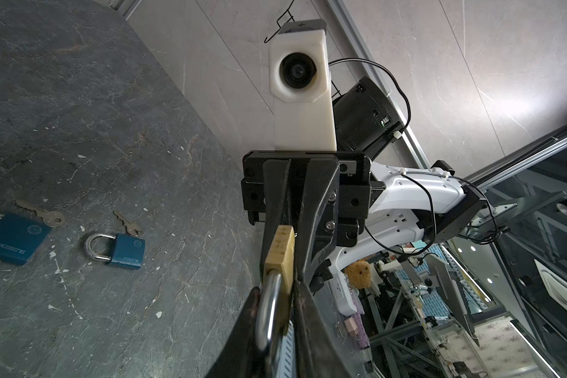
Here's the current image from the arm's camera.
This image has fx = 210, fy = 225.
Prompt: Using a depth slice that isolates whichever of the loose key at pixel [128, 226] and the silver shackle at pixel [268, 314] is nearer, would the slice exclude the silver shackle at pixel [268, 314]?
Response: no

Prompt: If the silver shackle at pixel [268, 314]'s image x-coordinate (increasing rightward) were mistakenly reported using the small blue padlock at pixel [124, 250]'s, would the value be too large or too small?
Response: too small

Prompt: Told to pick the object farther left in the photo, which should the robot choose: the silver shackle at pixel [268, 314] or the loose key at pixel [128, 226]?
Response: the loose key

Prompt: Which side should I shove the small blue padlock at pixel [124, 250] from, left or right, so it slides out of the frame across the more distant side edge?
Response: left

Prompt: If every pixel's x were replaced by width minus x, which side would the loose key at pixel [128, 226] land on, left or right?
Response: right

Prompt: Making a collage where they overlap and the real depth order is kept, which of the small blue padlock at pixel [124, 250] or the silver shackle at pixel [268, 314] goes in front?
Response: the silver shackle

